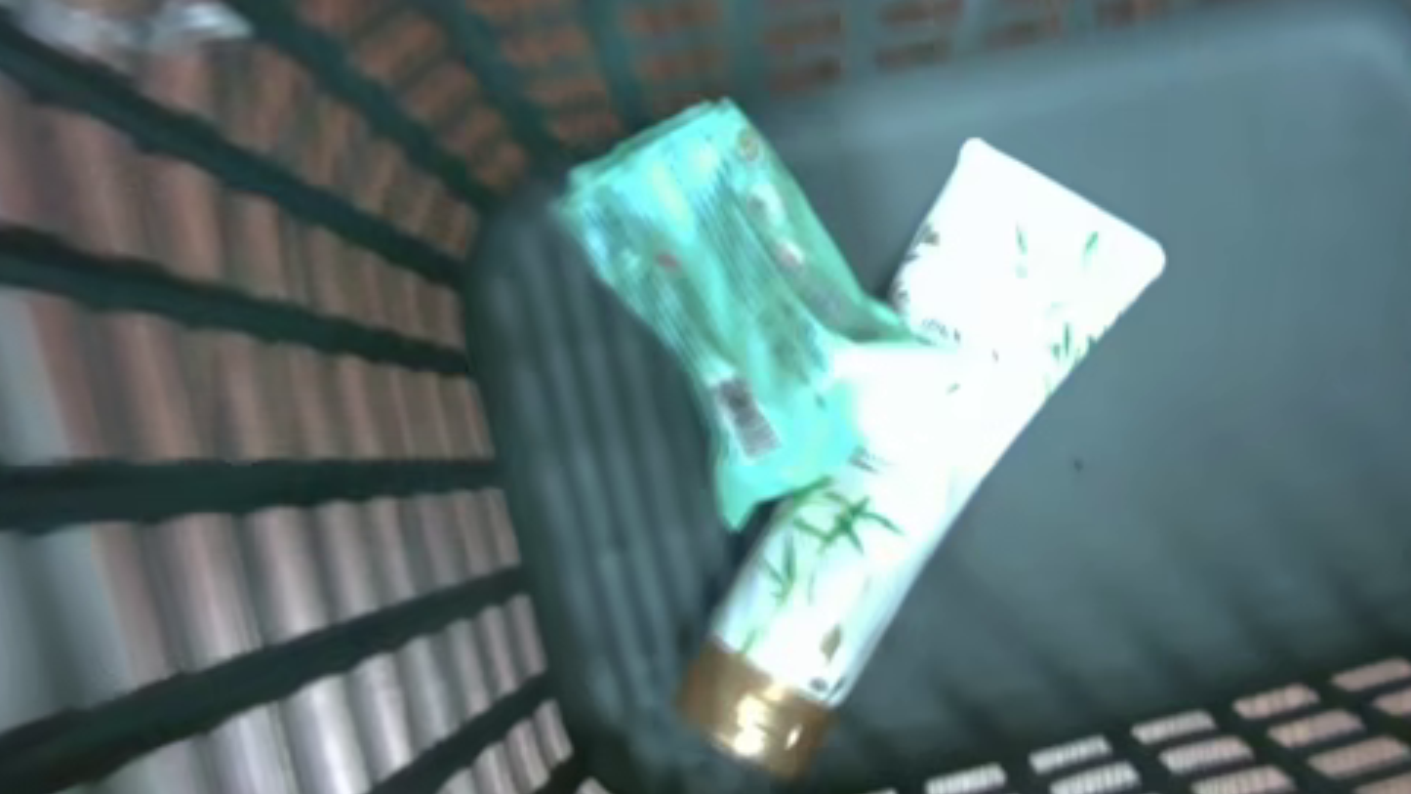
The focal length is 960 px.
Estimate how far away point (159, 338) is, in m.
0.166
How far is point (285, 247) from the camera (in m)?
0.208
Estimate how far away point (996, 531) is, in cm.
33.4
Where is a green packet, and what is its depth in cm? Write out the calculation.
Pixel: (686, 215)
Opposite edges: (656, 127), (844, 462)
Apparent span = √((844 - 656)² + (462 - 127)²) = 384 px
Real span ≈ 12.3 cm
Depth = focal length · real span / apparent span = 960 · 12.3 / 384 = 30.8 cm
